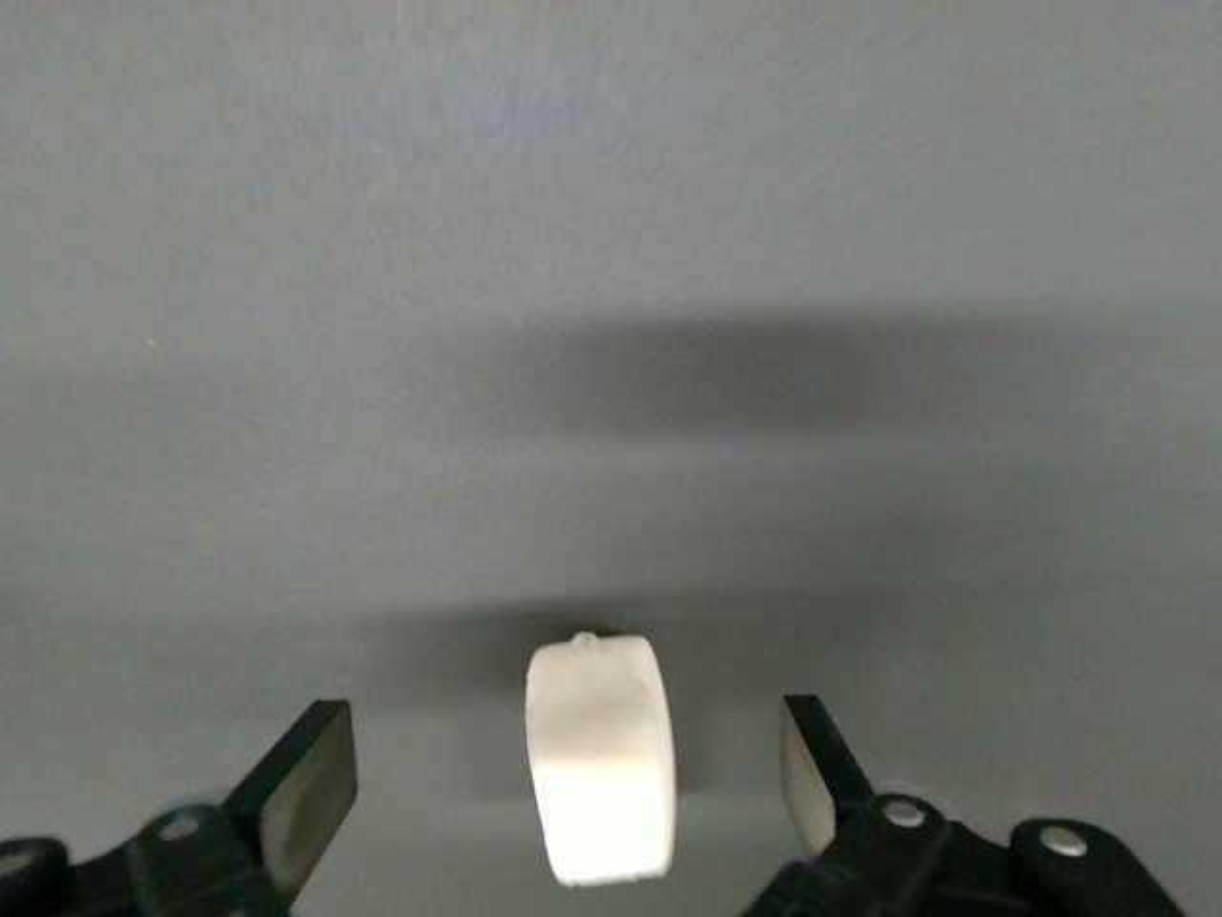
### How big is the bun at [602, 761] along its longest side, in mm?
About 63 mm.

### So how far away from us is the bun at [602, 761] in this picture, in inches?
About 7.0 in.

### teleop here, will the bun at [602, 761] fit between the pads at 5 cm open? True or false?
True.

